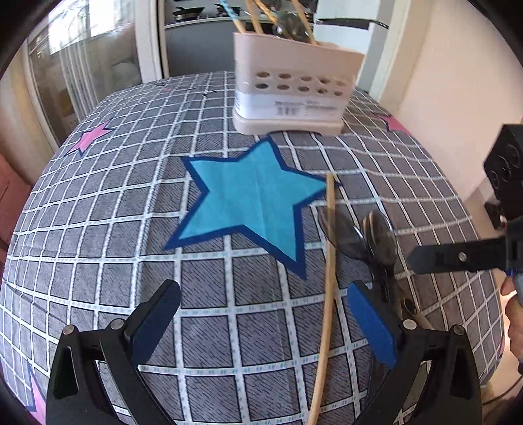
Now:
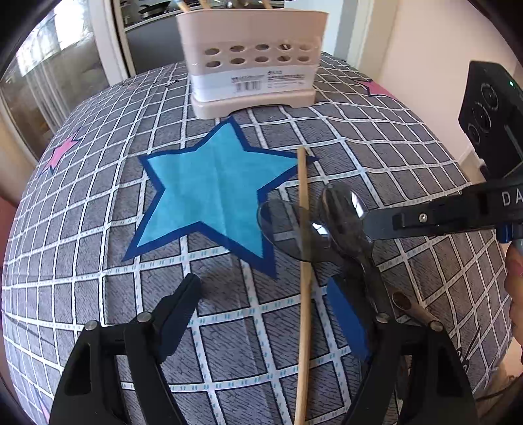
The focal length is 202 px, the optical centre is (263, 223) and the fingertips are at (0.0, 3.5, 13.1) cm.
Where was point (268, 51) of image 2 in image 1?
[310, 83]
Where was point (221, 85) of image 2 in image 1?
[265, 106]
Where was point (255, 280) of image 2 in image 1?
[288, 278]
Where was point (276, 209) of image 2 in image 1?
[307, 223]
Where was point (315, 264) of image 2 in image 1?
[337, 271]
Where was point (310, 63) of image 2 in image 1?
[342, 97]
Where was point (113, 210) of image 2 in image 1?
[154, 202]
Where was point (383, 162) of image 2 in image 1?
[396, 194]
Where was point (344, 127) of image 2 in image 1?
[365, 159]
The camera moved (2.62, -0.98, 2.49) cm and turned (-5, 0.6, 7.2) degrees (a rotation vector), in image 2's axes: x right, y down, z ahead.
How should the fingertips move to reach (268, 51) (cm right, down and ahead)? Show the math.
Same point in image 1: (310, 83)
Lens distortion: too large to triangulate
Depth by eye ≈ 14.9 cm
Right of the camera ≈ 0.5 cm
Down from the camera ≈ -17.4 cm
From the fingertips = (right, down, depth) - fingertips = (0.5, -17.4, 14.9) - (0.0, 3.5, 13.1) = (0.5, -20.9, 1.8) cm
Between the fingers? no
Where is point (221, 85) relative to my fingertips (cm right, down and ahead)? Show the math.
Same point in image 1: (265, 106)
Lens distortion: too large to triangulate
Depth by eye ≈ 17.5 cm
Right of the camera ≈ -4.5 cm
Down from the camera ≈ -14.7 cm
From the fingertips = (right, down, depth) - fingertips = (-4.5, -14.7, 17.5) - (0.0, 3.5, 13.1) = (-4.5, -18.2, 4.4) cm
Between the fingers? no
